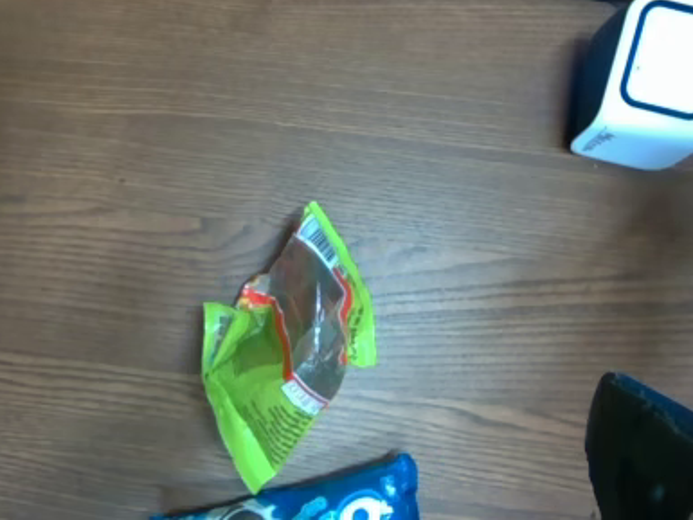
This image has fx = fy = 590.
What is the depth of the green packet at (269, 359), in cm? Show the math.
Real span ≈ 14.5 cm
Opposite edges: (214, 413), (359, 273)
Span in the image = √((359 - 214)² + (413 - 273)²) = 202 px
Distance from the camera = focal length × real span / span in the image = 590 × 14.5 / 202 = 42.4 cm
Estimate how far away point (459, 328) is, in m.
0.472
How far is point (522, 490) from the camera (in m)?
0.445
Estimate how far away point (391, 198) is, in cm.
49.6
